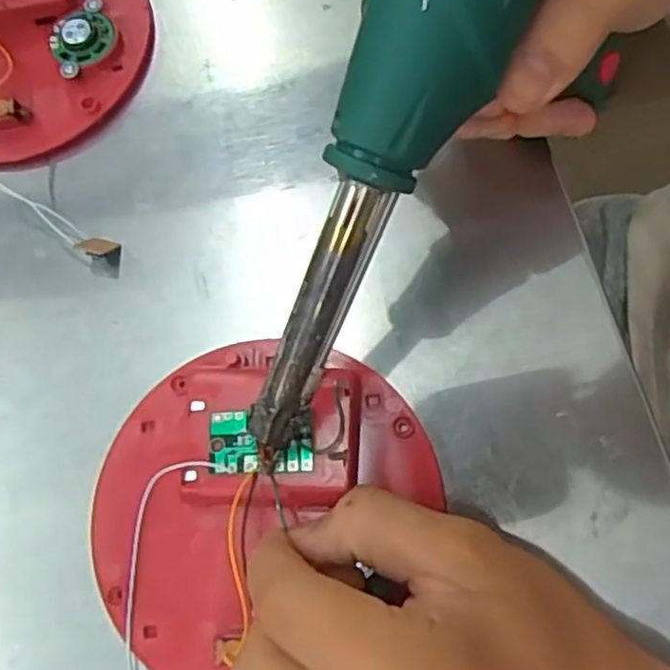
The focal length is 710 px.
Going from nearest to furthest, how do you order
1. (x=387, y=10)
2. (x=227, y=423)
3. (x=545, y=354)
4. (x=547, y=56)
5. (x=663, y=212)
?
(x=387, y=10) → (x=547, y=56) → (x=227, y=423) → (x=663, y=212) → (x=545, y=354)

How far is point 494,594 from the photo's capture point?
0.193 metres

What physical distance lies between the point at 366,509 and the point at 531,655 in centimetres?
5.9

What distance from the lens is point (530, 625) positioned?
0.187 metres

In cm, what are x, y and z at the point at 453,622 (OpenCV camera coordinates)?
(3.0, 7.1, 18.0)

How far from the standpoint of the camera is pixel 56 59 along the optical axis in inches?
12.22

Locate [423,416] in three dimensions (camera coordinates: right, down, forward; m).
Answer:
(0.069, 0.062, 0.551)

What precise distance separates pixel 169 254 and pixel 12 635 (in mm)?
149

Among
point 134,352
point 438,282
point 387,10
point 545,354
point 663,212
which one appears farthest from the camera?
point 545,354

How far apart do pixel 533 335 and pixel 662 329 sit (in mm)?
170

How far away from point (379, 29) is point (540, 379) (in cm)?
41.5

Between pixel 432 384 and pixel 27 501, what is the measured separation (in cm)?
33.5

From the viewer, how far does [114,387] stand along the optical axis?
0.919 feet

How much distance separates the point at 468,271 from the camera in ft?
1.148

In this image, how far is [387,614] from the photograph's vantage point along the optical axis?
182 mm

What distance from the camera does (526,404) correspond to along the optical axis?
547 millimetres

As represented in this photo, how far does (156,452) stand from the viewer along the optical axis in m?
0.269

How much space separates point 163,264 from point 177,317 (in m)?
0.025

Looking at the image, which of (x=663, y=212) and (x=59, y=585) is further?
(x=663, y=212)

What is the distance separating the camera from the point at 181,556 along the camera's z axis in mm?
258

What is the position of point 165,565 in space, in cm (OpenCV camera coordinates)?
(-5.8, 8.0, 25.8)

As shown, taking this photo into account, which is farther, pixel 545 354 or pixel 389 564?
pixel 545 354

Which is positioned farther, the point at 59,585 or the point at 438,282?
the point at 438,282
